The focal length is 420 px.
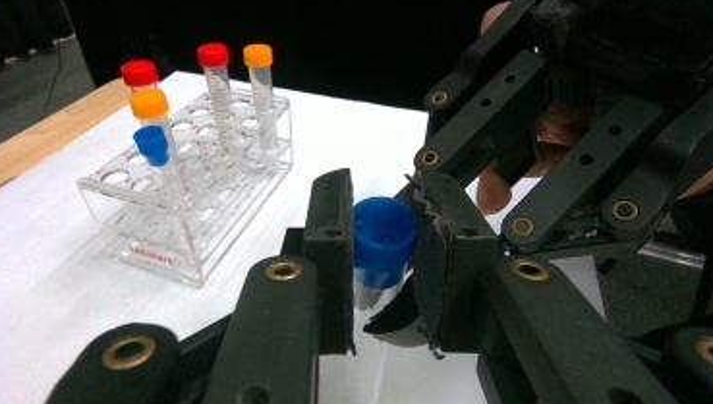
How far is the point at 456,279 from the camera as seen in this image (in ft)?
0.248

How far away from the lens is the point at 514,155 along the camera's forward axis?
16.1 centimetres

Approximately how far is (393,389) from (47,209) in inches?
12.45

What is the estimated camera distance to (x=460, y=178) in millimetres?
147

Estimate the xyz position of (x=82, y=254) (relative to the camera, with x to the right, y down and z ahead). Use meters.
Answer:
(-0.207, 0.039, 0.309)

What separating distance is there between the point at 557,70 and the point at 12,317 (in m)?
0.337

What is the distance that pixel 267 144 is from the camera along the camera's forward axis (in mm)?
349

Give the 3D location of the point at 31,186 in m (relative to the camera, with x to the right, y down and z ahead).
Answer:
(-0.293, -0.014, 0.366)

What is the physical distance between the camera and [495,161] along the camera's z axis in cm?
16.1

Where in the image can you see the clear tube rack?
(165, 240)

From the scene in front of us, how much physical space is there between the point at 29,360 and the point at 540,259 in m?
0.297

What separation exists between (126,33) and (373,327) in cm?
148.2

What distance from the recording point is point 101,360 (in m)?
0.054

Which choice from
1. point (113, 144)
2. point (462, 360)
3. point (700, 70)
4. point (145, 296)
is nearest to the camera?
point (700, 70)

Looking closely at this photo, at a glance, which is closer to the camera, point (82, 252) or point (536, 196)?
point (536, 196)

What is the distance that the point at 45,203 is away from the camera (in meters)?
0.349

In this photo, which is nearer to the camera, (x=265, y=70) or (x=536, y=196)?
(x=536, y=196)

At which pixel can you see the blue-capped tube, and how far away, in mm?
(381, 250), 93 mm

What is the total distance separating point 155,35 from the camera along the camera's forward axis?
1266mm
